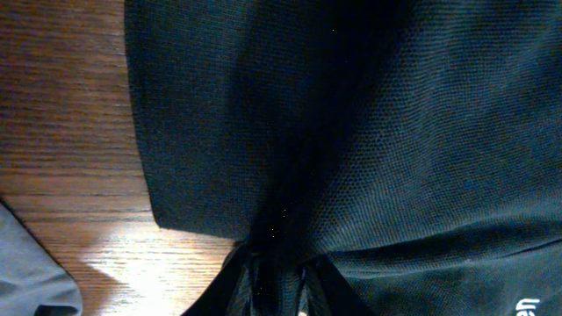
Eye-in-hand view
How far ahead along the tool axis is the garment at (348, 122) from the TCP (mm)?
Roughly 13 mm ahead of the tips.
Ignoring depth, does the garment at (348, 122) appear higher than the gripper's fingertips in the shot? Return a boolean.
True.
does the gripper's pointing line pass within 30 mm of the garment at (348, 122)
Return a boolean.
false
